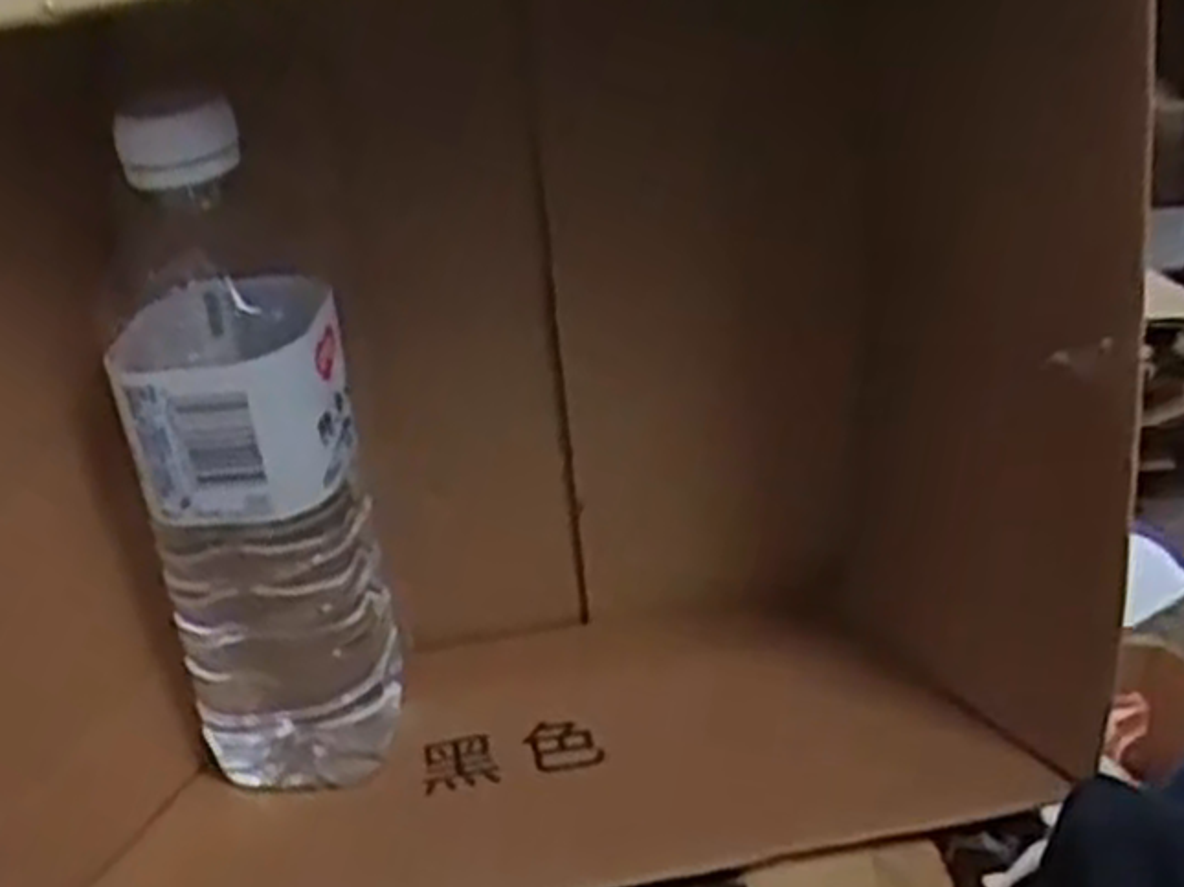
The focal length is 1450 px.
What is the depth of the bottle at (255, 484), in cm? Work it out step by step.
Endpoints: (172, 95), (312, 791)
Actual span ≈ 21.0 cm
Span in pixels = √((312 - 172)² + (791 - 95)²) = 710 px
Distance from the camera = focal length × actual span / span in pixels = 1450 × 21.0 / 710 = 42.9 cm
